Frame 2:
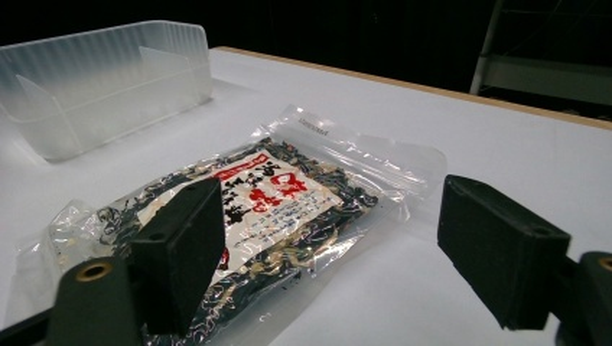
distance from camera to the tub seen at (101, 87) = 17.1 in
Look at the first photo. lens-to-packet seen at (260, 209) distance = 8.6 in
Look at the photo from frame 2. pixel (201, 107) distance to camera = 16.4 in
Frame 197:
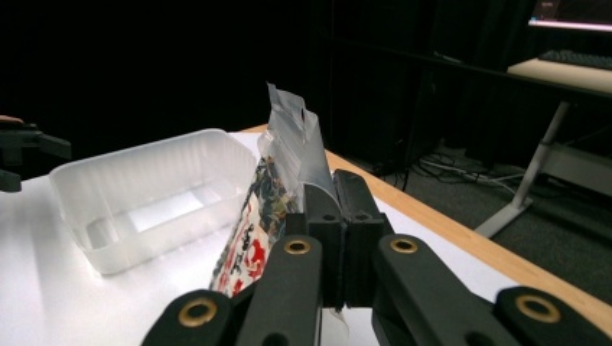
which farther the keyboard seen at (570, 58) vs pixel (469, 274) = The keyboard seen at (570, 58)
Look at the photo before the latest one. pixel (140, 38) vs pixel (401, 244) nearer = Pixel (401, 244)
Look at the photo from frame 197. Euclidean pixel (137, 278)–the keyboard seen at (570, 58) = 60.5 in
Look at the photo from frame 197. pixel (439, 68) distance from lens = 42.6 in
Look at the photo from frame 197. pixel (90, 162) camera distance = 16.3 in
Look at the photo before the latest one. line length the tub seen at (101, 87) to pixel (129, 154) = 7.1 in
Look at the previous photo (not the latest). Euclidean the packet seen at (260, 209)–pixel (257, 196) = 0.6 in
